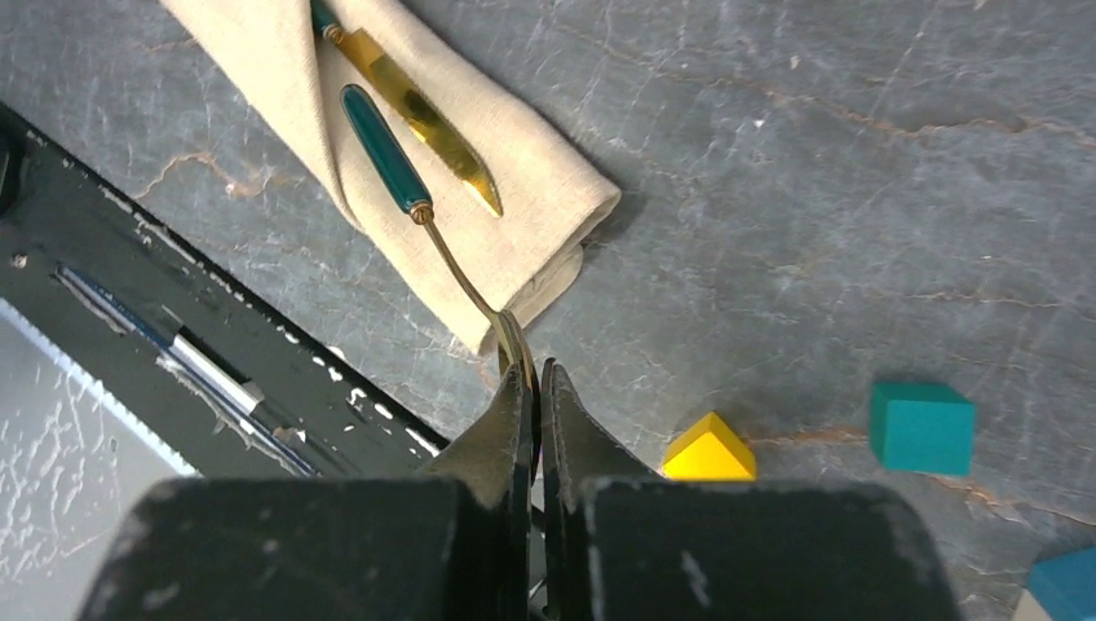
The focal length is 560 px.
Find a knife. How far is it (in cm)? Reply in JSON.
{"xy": [356, 44], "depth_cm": 24.5}
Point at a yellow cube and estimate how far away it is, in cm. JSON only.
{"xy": [710, 456], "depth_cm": 21.0}
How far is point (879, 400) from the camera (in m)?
0.200
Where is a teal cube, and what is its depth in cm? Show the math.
Position in the image: (923, 414)
Edges: (918, 471), (925, 384)
Apparent size = √((925 − 918)² + (471 − 384)²) = 87 px
Real size ≈ 3.0 cm
Depth = focal length × real size / apparent size = 560 × 3.0 / 87 = 19.3 cm
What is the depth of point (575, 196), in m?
0.212
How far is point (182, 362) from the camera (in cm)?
33.0
